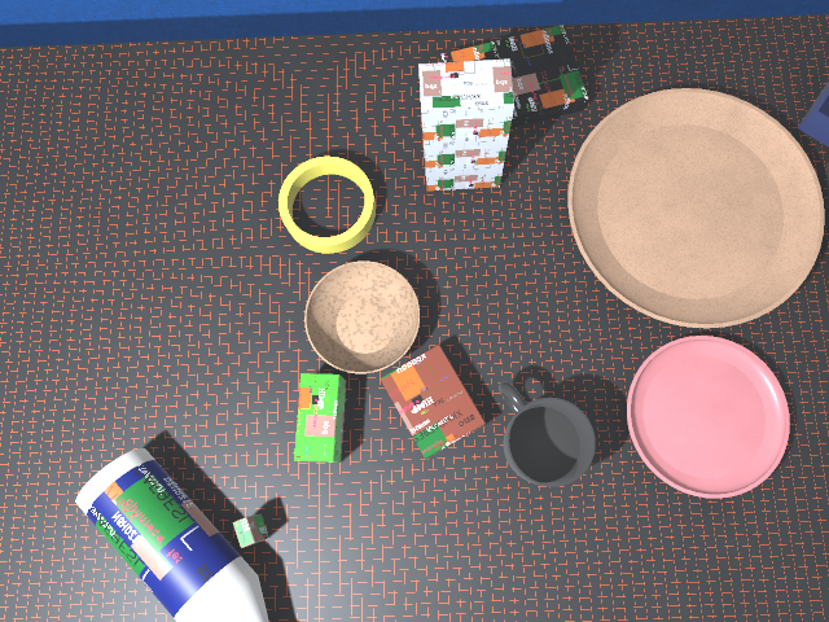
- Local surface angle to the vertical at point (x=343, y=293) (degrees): 43
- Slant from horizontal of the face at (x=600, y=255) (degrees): 27
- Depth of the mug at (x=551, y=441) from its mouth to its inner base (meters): 0.06
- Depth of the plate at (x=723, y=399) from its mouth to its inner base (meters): 0.01
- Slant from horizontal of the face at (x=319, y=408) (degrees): 0
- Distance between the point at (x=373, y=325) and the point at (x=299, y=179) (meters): 0.17
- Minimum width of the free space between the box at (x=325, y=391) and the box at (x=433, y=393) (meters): 0.03
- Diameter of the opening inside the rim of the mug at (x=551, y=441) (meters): 0.07
